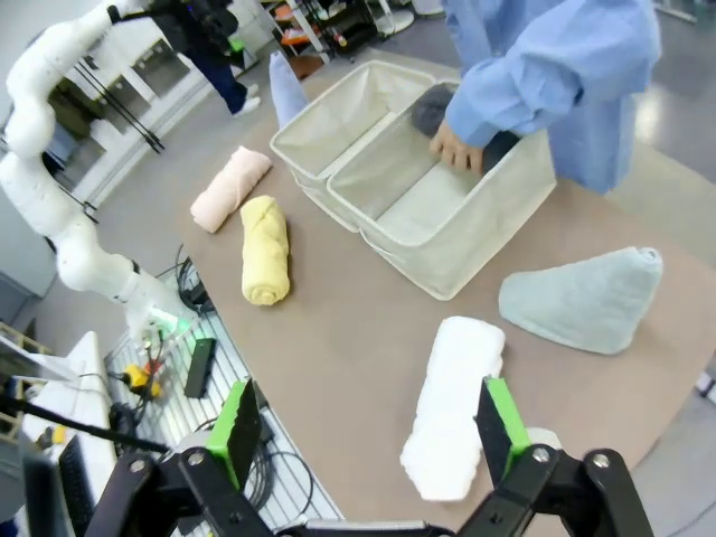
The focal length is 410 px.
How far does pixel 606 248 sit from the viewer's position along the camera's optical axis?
1.665 feet

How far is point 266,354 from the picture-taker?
2.222 feet

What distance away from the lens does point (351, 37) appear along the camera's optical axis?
9.186 ft

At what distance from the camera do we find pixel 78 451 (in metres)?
0.87

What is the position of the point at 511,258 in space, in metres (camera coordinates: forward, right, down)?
(0.569, 0.226, -0.028)

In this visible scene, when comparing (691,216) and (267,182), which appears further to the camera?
(691,216)

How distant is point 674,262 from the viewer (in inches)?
17.68

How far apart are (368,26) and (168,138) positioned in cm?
244.2

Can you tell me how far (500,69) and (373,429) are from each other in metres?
0.50

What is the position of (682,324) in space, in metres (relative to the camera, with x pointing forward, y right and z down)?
(0.408, 0.425, 0.062)

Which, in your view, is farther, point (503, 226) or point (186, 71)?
point (186, 71)

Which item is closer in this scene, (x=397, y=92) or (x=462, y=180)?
(x=462, y=180)

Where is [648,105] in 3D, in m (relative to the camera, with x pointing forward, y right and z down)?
(1.599, 1.514, -0.899)

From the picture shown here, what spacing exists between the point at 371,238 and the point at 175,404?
2.163 ft

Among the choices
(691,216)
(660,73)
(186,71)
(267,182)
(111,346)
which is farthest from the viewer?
(186,71)

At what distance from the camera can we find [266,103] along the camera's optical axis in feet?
10.55

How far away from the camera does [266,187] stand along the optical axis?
0.92 meters

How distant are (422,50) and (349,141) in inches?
88.13

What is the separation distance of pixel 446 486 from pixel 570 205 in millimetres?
445

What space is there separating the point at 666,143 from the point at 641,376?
1714 millimetres

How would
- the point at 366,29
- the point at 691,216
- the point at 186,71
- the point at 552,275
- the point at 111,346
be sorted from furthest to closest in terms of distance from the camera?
the point at 186,71 > the point at 366,29 > the point at 111,346 > the point at 691,216 > the point at 552,275

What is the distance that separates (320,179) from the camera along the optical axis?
0.62 m

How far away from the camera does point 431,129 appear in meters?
0.62
